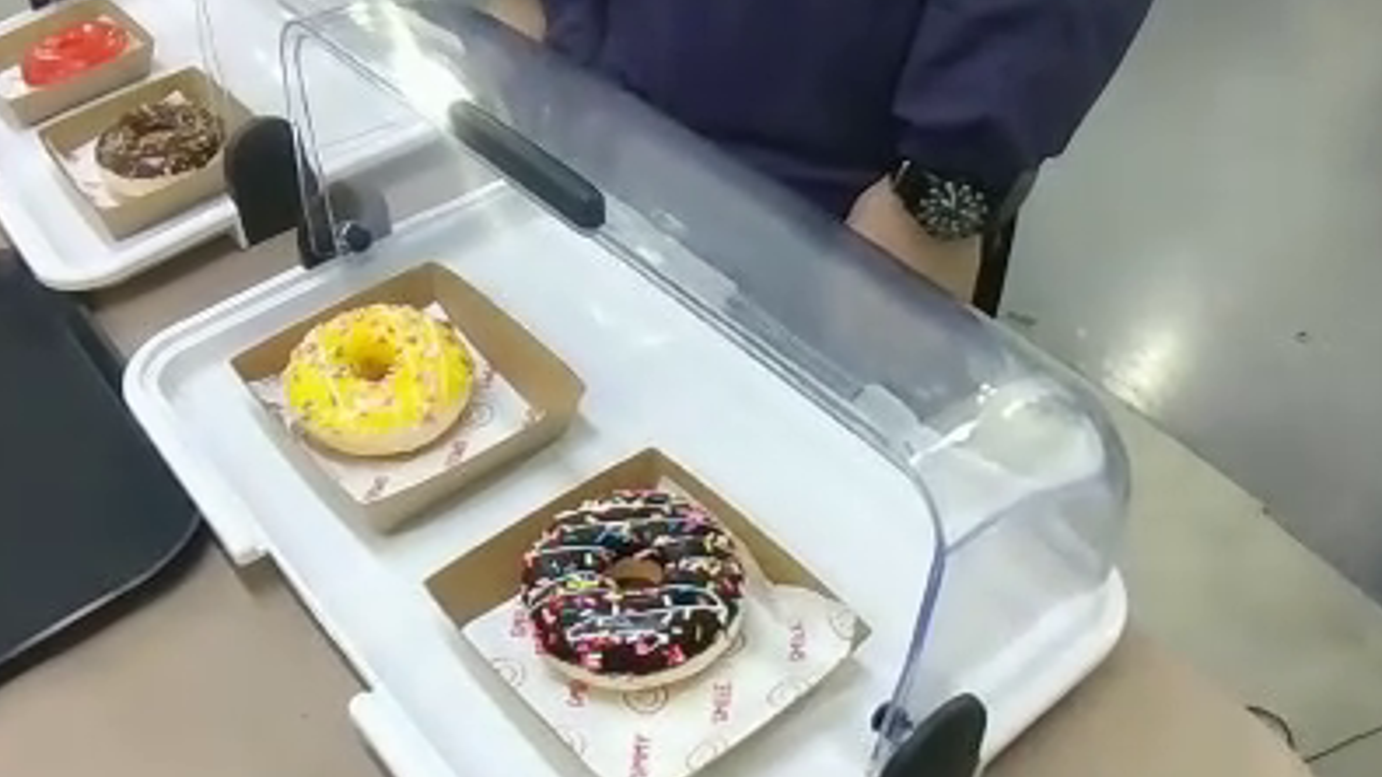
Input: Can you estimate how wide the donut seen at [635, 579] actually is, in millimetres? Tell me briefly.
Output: The true width of the donut seen at [635, 579] is 92 mm.
